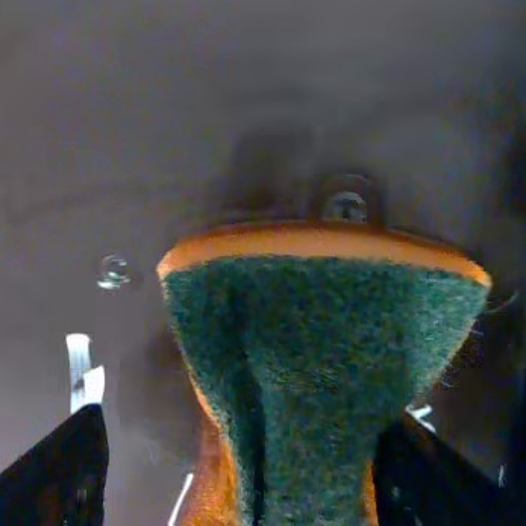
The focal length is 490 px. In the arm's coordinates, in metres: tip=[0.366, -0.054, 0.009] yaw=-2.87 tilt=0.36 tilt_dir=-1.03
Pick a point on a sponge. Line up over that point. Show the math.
Sponge: pixel (323, 311)
Where the gripper would land: (238, 428)
Offset right in the image ~ 0.015 m
Offset up in the image ~ 0.025 m
Image right, in the arm's axes = (cos(yaw), sin(yaw)) = (cos(-2.87), sin(-2.87)) = (-0.963, -0.268)
Image up, in the arm's axes = (-sin(yaw), cos(yaw)) = (0.268, -0.963)
Move = offset right * image right + offset up * image up = 0.015 * (-0.963, -0.268) + 0.025 * (0.268, -0.963) = (-0.008, -0.028) m
Target = tip + move = (0.366, -0.054) + (-0.008, -0.028) = (0.358, -0.082) m
Length of the move = sqrt((-0.008)**2 + (-0.028)**2) = 0.029 m
Lined up before the move (within 0.02 m)? 0.029 >= 0.02, so no
